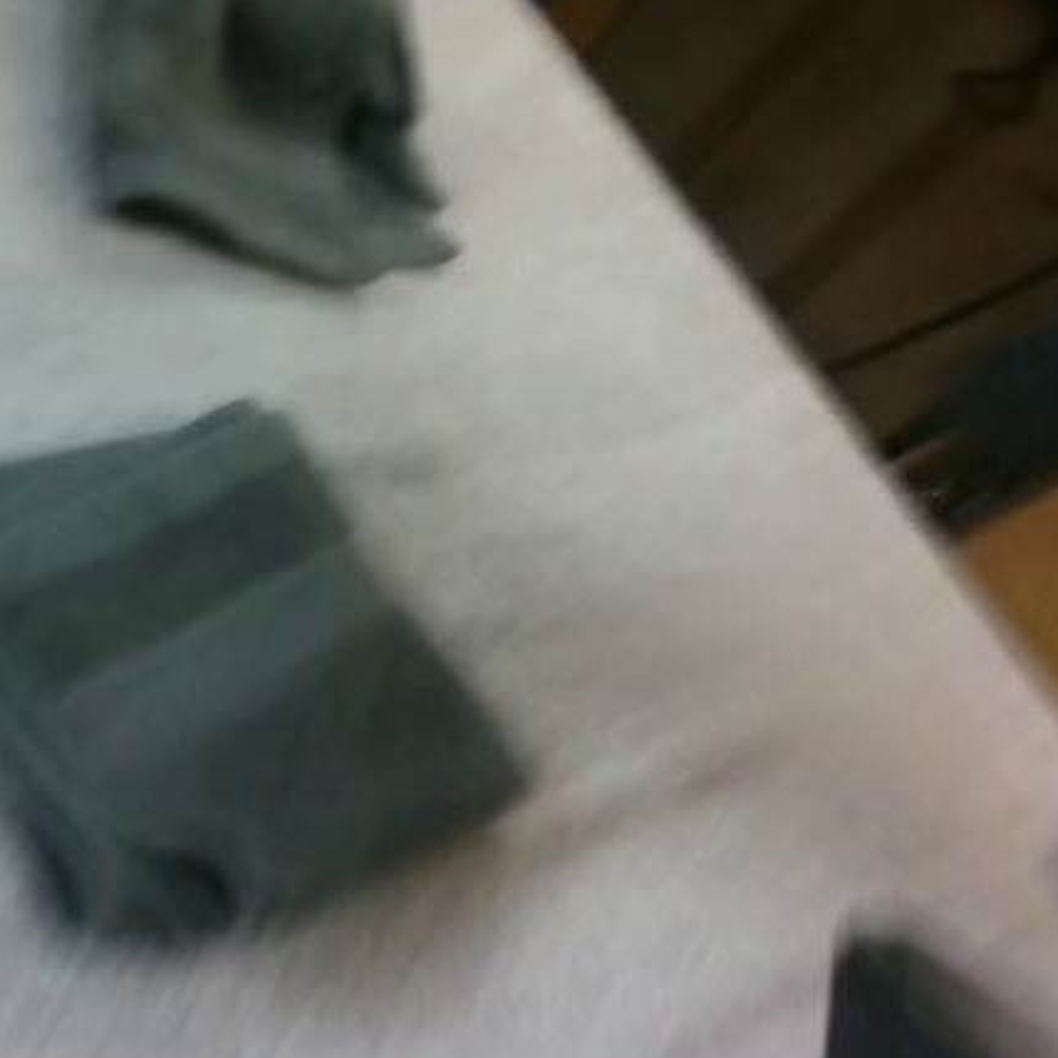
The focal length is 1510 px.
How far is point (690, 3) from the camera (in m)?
1.41
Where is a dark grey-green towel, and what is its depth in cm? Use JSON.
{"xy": [221, 732], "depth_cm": 38.4}
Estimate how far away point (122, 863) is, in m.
0.37
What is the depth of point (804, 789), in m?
0.55
